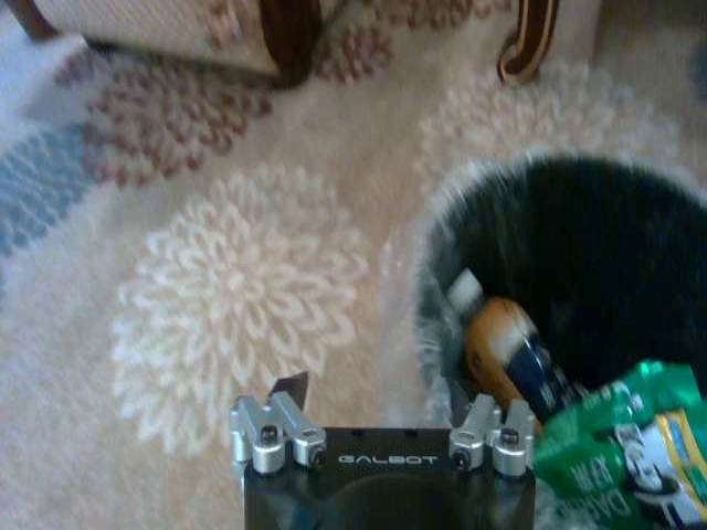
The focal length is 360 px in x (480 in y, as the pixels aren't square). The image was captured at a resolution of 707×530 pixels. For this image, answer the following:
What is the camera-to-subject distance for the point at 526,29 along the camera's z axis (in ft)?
2.291

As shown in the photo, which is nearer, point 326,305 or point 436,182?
point 326,305

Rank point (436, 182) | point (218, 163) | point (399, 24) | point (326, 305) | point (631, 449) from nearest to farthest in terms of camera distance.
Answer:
1. point (631, 449)
2. point (326, 305)
3. point (436, 182)
4. point (218, 163)
5. point (399, 24)

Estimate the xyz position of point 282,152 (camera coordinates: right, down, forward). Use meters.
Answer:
(-0.168, -0.191, 0.784)

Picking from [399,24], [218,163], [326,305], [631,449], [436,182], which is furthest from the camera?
[399,24]

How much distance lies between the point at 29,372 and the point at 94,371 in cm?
12.8

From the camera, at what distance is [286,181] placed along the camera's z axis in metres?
0.737

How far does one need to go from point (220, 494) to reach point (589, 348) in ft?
1.465

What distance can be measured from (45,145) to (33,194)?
161 millimetres

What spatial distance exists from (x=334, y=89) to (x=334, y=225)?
334mm

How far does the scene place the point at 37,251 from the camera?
0.749 meters

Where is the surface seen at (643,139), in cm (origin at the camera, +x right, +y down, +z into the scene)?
(51.8, -17.7, 64.8)

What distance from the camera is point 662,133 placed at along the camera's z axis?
2.121 ft

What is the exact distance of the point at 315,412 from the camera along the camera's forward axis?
19.57 inches

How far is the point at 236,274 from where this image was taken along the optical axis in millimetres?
635

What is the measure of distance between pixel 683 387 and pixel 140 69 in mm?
1303

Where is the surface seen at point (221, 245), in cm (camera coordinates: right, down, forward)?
(-25.9, -3.3, 67.5)

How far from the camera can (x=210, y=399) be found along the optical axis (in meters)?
0.524

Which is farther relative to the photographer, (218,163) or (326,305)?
(218,163)

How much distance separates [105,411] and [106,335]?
116 millimetres

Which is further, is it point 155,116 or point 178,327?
point 155,116

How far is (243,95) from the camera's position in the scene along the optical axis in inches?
35.87

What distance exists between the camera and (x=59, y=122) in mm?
999
